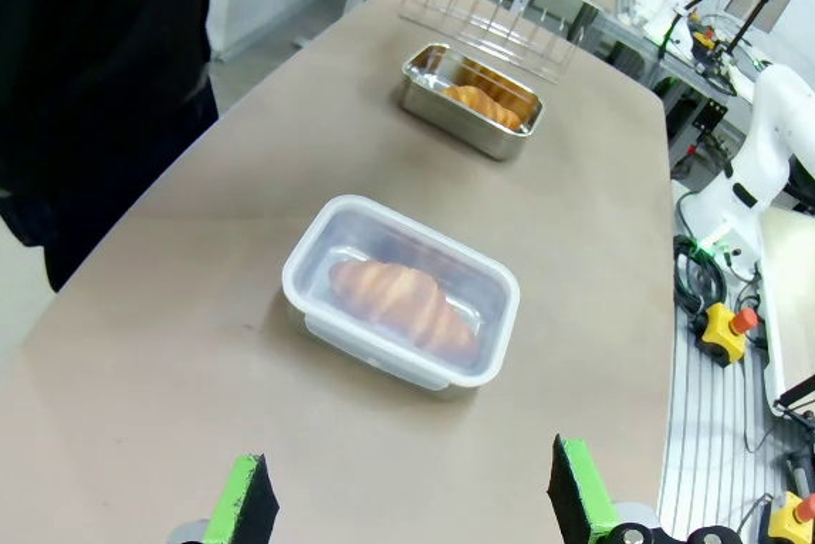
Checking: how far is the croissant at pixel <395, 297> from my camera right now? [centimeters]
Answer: 44.3 cm
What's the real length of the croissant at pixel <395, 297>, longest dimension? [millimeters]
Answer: 143 mm
